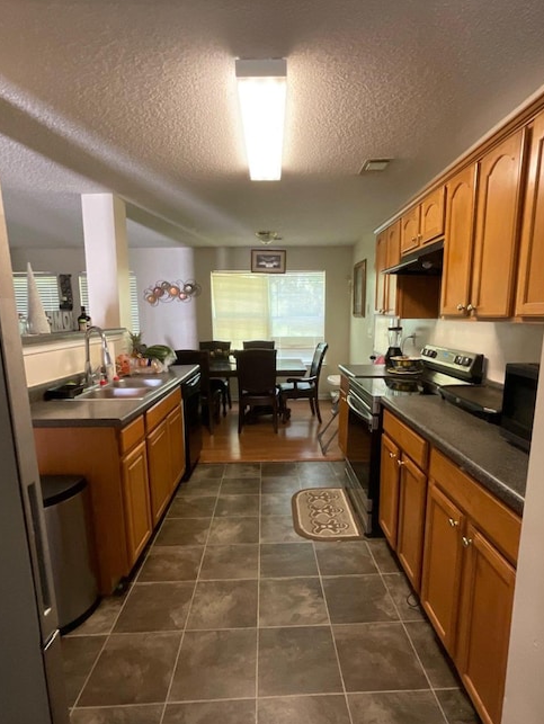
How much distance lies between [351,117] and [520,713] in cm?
226

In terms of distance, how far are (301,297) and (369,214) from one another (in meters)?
2.40

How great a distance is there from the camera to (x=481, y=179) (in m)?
1.90

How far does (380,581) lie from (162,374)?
2226 millimetres

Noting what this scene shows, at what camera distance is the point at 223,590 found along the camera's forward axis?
6.33ft

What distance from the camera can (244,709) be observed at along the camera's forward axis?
131cm

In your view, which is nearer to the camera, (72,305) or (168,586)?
(168,586)

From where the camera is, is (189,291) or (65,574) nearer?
(65,574)

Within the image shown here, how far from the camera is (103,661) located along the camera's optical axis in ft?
5.03

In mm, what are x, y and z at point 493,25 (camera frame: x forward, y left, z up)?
(1235, -699, 1050)

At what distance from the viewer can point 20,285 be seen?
5.71 m

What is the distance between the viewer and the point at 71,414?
1924 millimetres

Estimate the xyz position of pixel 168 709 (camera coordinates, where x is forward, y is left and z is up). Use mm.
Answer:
(1321, 376, -1271)

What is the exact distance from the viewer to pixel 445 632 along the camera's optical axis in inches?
56.2

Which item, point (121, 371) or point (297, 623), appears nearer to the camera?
point (297, 623)

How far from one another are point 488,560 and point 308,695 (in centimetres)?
86

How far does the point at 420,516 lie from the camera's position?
5.59ft

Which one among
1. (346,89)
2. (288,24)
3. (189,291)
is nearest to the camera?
(288,24)

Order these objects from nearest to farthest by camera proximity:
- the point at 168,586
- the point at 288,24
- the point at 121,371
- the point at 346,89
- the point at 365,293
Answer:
1. the point at 288,24
2. the point at 346,89
3. the point at 168,586
4. the point at 121,371
5. the point at 365,293

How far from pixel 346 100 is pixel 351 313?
427cm

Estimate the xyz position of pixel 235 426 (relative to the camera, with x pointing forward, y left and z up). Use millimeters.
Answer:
(4899, 461, -853)

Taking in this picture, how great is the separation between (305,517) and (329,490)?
449mm

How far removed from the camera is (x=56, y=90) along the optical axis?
167 centimetres
